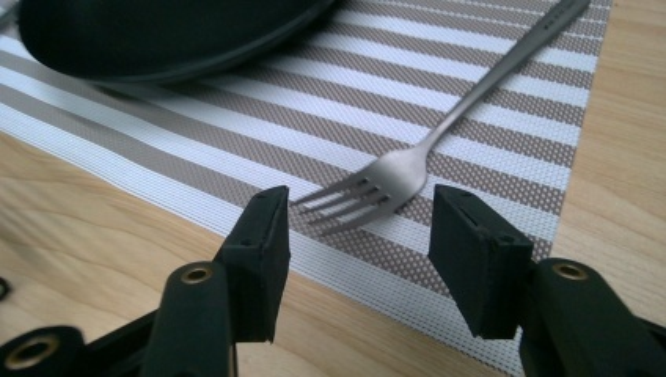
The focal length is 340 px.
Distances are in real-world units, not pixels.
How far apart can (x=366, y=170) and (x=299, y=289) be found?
5.7 cm

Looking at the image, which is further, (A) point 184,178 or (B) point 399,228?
(A) point 184,178

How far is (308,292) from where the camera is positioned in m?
0.127

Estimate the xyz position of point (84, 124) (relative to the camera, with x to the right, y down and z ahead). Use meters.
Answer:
(-0.137, -0.035, 0.186)

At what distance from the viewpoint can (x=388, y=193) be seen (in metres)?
0.141

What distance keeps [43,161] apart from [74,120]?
0.028 m

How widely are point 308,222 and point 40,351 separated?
0.095 m

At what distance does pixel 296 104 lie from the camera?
172mm

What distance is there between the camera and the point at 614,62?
15.8cm

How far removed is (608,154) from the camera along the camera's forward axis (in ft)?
0.449

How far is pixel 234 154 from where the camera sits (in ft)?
0.531

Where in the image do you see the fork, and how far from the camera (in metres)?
[440, 134], 0.150 metres

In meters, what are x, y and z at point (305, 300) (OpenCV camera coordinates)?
(-0.010, 0.041, 0.126)

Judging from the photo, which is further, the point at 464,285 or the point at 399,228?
the point at 399,228

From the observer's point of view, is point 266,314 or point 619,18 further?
point 619,18

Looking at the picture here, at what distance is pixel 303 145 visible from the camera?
15.9 centimetres

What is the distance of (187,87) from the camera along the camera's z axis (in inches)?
7.42

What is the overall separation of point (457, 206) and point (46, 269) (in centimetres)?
17.0
